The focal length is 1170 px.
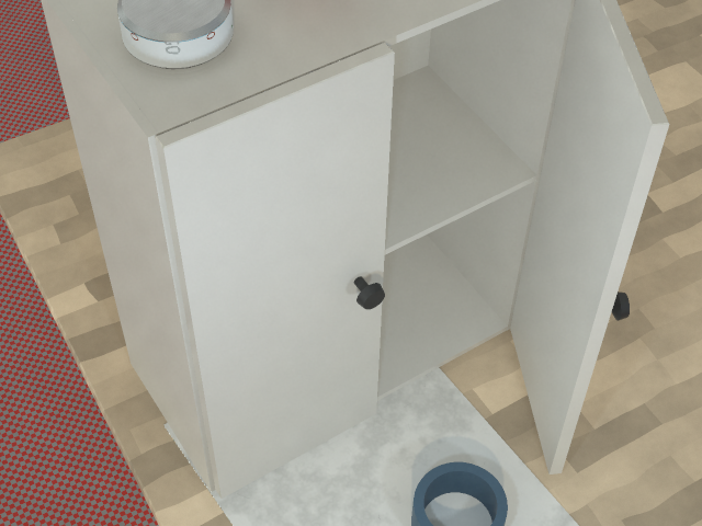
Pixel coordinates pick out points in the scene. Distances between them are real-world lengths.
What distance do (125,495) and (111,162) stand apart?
115.1 cm

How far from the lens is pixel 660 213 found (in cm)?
151.9

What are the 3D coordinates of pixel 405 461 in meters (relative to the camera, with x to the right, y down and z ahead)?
(0.060, 0.219, 1.283)

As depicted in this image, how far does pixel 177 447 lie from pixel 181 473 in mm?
33

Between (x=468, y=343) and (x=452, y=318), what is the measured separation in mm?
41

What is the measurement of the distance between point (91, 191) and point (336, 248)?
0.817ft

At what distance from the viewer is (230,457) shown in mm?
1199

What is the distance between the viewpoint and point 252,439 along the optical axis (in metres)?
1.200

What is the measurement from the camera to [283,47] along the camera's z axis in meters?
0.902

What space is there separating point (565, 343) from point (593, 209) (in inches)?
7.32

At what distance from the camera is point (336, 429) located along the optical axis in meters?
1.288

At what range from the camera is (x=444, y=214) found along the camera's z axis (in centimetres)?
114.8

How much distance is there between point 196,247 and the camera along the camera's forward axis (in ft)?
3.058

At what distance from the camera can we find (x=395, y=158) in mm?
1195

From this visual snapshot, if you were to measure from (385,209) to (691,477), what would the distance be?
0.504 meters

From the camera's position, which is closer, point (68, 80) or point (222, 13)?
point (222, 13)

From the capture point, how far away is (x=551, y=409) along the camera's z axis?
1.234 metres

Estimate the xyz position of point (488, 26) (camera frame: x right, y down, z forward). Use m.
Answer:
(0.135, -0.232, 1.143)

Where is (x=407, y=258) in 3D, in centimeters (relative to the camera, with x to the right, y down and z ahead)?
(7.0, -0.6, 145.3)
